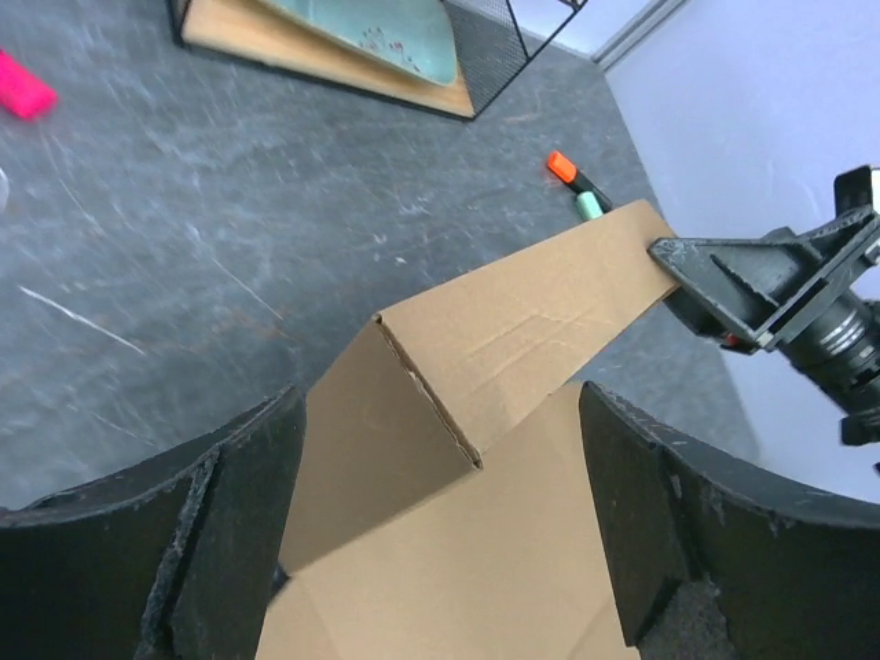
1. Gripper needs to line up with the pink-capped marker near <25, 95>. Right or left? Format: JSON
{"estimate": "left"}
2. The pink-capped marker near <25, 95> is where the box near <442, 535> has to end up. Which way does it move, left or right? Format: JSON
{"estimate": "left"}
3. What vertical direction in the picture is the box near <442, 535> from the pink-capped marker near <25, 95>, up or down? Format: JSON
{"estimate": "down"}
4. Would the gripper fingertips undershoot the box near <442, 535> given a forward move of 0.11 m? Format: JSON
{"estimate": false}
